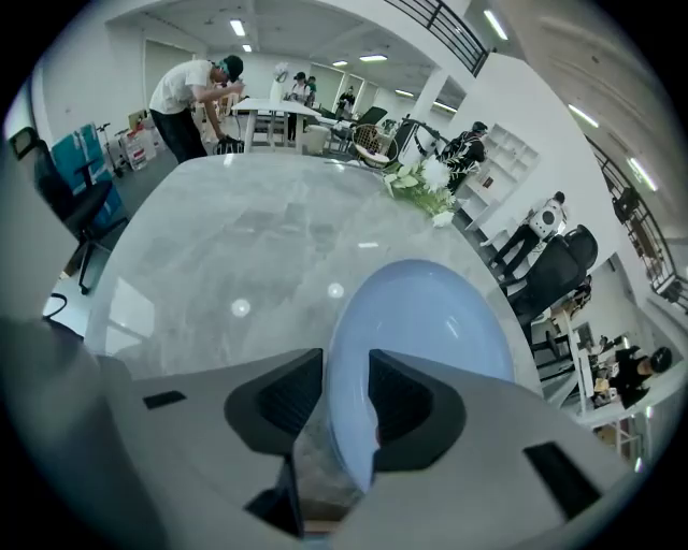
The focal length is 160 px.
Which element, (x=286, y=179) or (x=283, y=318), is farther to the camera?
(x=286, y=179)

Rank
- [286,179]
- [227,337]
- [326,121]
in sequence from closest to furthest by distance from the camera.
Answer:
[227,337], [286,179], [326,121]

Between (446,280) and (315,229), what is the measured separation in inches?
6.96

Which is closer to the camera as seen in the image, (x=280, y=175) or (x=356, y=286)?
(x=356, y=286)

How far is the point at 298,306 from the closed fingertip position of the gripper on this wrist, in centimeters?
5.2

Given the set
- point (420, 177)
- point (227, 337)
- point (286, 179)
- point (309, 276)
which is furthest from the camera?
point (420, 177)

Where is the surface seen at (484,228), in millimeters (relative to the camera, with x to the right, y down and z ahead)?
(2731, -801, 2494)

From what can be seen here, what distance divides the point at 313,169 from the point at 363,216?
0.168 meters

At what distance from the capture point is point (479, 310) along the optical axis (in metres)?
0.165

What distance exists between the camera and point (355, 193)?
0.290m

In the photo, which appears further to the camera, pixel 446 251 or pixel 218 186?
pixel 446 251

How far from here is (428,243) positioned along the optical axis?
10.74 inches

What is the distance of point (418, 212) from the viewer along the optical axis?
33.7 cm

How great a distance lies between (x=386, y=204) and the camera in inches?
11.98

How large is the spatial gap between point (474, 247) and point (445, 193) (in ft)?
8.638

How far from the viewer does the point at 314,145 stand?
2061mm

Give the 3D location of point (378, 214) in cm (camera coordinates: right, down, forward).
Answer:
(6.3, -9.8, 27.4)

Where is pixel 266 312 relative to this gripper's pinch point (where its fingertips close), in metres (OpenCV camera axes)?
(-0.059, -0.016, 0.023)

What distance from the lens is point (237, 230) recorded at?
0.167 metres

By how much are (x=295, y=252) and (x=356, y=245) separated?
0.262ft

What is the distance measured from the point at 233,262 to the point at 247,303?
0.048m

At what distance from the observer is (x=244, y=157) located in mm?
274

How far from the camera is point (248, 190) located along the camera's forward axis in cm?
21.3

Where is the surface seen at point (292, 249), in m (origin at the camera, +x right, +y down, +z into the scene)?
(-0.056, -0.022, 0.175)

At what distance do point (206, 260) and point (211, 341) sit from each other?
0.267 ft

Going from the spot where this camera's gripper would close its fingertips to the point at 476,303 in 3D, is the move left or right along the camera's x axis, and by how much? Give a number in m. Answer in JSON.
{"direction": "right", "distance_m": 0.174}
